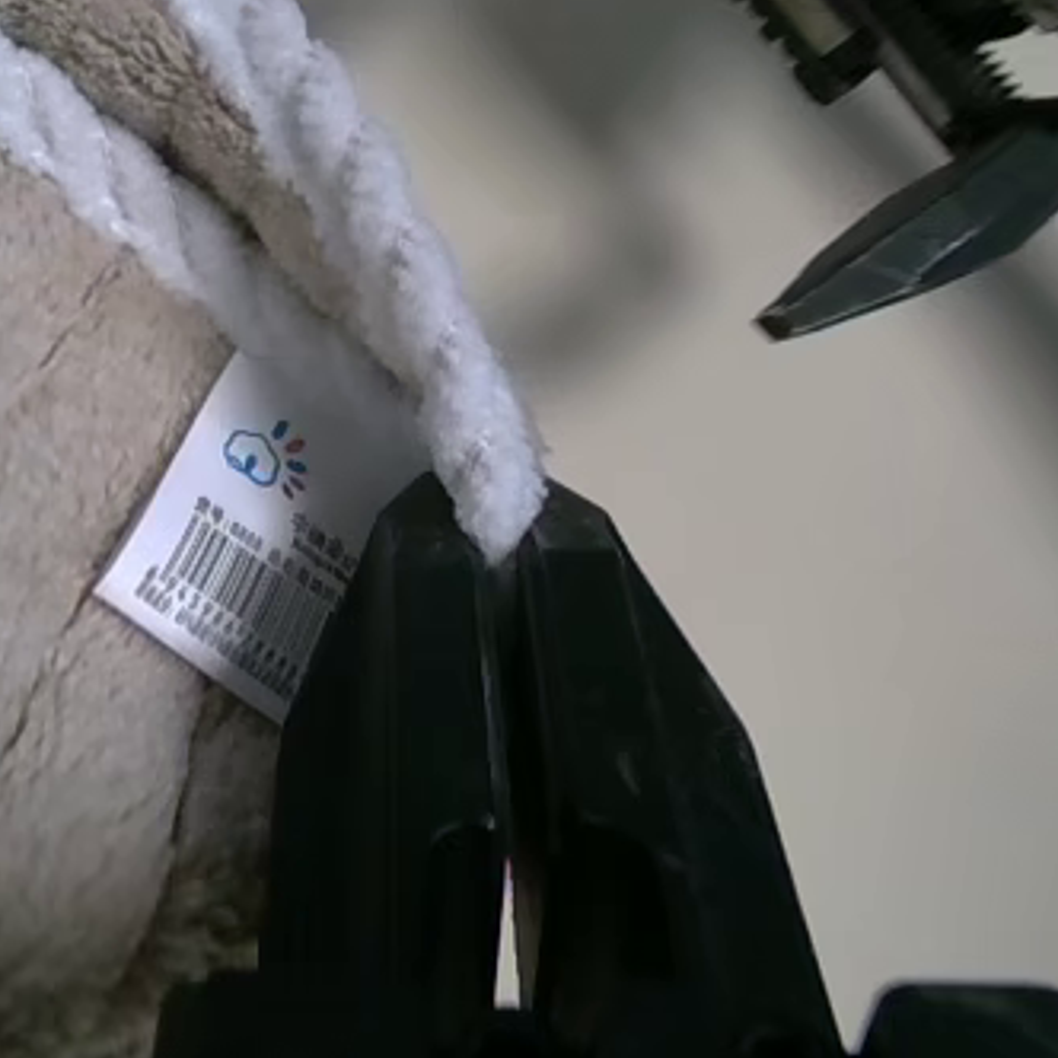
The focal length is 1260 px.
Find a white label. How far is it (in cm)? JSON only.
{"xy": [237, 562], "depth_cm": 12.1}
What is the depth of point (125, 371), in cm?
12.6
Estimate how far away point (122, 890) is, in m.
0.104
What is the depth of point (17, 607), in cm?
11.1
